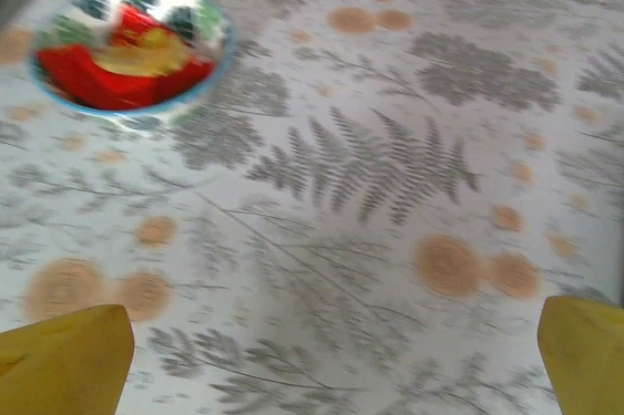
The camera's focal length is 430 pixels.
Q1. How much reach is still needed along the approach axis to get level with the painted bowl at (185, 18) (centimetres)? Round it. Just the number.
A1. 26

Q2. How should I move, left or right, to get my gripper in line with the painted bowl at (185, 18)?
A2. left

